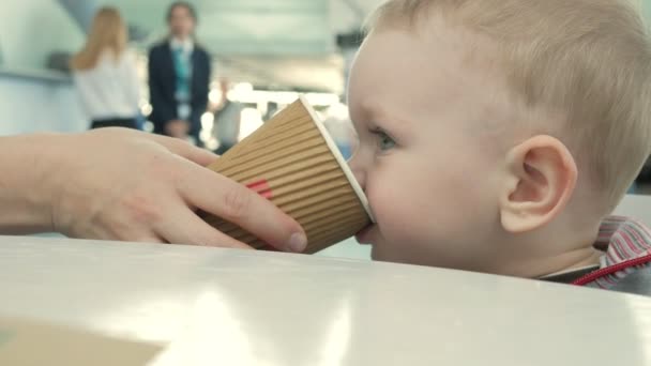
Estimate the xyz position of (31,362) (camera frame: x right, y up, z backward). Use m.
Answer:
(-0.14, -0.09, -0.34)

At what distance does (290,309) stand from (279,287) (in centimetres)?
5

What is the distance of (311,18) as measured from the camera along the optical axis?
7.09m

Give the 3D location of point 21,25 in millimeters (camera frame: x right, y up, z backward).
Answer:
(-2446, 1273, -5500)

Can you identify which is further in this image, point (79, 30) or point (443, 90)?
point (79, 30)

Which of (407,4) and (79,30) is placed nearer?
(407,4)

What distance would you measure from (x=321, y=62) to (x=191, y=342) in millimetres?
7549

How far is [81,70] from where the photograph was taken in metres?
4.50

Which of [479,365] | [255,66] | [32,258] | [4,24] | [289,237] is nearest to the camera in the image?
[479,365]

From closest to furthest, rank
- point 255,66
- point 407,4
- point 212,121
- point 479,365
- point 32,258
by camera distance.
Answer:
1. point 479,365
2. point 32,258
3. point 407,4
4. point 212,121
5. point 255,66

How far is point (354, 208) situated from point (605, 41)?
1.27ft

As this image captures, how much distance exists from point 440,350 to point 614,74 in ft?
2.25

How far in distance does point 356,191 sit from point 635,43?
42 centimetres

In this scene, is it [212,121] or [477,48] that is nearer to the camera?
[477,48]

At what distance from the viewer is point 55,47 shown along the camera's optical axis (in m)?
6.00

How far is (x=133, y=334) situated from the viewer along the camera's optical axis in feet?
1.00

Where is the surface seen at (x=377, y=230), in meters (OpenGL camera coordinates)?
(0.07, -0.07, -0.94)

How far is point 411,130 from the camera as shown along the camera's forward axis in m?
0.91

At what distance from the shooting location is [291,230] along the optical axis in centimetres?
81

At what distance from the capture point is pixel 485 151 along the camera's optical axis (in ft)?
2.88

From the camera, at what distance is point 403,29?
38.1 inches

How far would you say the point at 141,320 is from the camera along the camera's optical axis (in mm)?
321

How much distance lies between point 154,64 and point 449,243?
4.08 m
